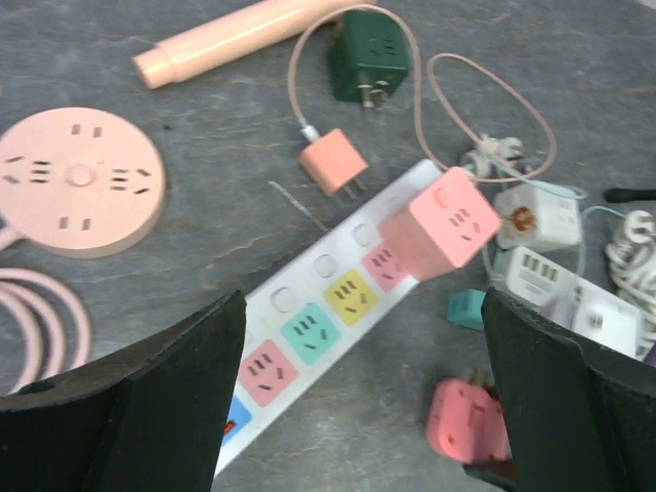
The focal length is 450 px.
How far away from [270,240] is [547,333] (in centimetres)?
28.7

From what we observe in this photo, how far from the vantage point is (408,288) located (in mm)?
360

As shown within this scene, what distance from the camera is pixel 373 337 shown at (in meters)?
0.372

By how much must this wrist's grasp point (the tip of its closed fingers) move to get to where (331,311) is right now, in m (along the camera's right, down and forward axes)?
(-0.009, 0.030, 0.187)

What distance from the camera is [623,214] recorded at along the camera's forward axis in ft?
1.639

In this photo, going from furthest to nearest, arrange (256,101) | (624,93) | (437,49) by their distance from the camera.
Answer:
(624,93) > (437,49) > (256,101)

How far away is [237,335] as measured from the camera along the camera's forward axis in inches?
5.52

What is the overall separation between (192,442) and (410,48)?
17.68 inches

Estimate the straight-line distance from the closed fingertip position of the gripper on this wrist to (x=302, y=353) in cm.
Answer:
18.5

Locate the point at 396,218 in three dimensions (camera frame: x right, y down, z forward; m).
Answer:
(0.052, -0.020, 0.330)

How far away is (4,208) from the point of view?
293mm

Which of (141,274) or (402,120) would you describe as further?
(402,120)

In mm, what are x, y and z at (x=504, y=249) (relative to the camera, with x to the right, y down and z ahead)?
(174, 4, 421)

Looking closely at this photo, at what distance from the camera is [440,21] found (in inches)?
18.95

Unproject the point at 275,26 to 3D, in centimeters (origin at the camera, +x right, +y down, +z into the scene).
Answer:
(-4.4, -18.7, 38.3)

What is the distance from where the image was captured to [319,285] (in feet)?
1.109

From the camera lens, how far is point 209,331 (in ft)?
0.386

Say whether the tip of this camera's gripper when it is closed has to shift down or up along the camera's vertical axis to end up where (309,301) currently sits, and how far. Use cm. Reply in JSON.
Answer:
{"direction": "down", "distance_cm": 2.3}

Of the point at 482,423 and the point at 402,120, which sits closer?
the point at 482,423

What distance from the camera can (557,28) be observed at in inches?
21.33

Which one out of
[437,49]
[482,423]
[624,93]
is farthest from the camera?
[624,93]

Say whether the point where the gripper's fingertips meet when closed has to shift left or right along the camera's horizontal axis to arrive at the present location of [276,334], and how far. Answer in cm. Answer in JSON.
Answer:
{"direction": "left", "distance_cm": 4.9}

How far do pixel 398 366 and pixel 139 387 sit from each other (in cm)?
31.3

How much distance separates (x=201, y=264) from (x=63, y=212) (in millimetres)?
94

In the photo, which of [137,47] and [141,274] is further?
[137,47]

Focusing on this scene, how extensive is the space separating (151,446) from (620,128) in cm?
63.7

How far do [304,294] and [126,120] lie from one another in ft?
0.578
